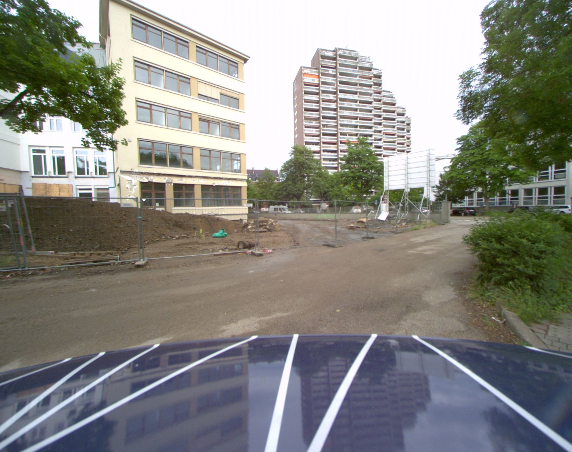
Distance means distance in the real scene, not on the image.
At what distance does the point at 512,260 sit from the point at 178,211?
2661cm

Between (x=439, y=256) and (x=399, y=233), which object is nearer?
(x=439, y=256)

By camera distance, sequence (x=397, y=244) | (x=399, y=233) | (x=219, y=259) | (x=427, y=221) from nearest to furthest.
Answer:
(x=219, y=259)
(x=397, y=244)
(x=399, y=233)
(x=427, y=221)

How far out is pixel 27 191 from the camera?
25.7 m

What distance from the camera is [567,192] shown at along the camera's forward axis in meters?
31.1

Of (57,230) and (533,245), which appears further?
(57,230)

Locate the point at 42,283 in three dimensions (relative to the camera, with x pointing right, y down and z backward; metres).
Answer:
(-5.88, 1.39, -5.95)

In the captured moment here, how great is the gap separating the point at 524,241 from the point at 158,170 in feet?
88.6

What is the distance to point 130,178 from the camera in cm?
2257

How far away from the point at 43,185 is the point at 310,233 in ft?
97.4

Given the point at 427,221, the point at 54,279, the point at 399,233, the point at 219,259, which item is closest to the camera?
the point at 54,279

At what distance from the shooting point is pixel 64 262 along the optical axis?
7794 millimetres

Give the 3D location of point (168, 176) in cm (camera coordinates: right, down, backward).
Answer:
(-1220, -519, -2468)

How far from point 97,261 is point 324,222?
65.5 ft

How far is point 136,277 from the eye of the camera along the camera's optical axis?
6.39m

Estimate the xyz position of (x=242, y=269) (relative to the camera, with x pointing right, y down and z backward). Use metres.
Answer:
(-1.27, 1.28, -6.93)

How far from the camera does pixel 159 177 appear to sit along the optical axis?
24.2m

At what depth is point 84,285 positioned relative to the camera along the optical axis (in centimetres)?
580

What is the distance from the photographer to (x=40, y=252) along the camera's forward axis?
881cm

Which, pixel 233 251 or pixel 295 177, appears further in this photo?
pixel 295 177

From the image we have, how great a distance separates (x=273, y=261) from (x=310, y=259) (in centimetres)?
136

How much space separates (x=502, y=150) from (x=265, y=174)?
4236 cm

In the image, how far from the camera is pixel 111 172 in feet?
87.4
